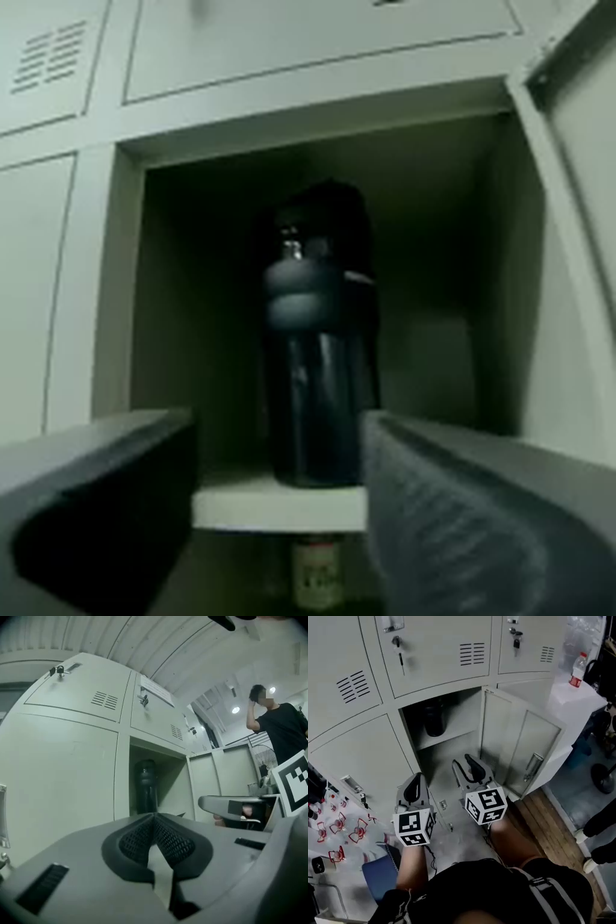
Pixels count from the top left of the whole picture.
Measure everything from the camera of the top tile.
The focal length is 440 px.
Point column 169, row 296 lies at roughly 31 centimetres from the camera.
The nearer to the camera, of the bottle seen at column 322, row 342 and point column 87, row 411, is point column 87, row 411.
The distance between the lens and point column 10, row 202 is 26 centimetres.
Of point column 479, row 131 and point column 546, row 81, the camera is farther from point column 479, row 131.
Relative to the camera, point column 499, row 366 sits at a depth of 45 centimetres.
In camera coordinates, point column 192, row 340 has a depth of 33 centimetres.
